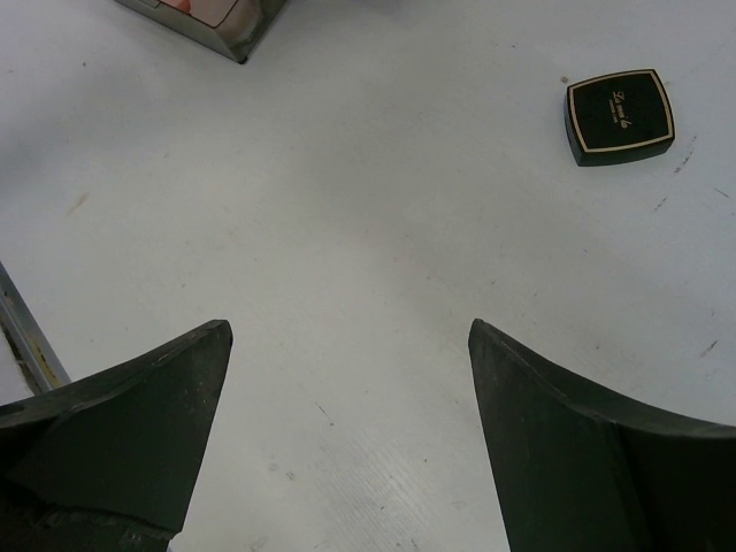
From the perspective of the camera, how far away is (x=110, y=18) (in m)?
0.538

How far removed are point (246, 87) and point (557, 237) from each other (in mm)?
330

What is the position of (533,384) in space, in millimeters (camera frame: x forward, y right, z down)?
(94, 35, 21)

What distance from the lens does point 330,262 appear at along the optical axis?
1.218 feet

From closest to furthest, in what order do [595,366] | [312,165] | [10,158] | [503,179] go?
[595,366]
[503,179]
[312,165]
[10,158]

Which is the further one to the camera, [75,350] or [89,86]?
[89,86]

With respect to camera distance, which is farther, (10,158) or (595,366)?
(10,158)

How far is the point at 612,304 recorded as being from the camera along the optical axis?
30.7 cm

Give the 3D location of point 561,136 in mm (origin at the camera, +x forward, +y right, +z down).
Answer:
(351, 152, -115)

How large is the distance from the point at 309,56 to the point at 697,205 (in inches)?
14.05

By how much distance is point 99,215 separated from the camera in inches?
17.82

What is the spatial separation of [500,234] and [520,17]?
0.671 ft

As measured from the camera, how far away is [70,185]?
475mm

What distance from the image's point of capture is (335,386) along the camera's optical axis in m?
0.340

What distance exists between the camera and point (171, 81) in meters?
0.481

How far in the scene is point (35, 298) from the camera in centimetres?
44.3

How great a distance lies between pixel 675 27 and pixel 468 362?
312 mm
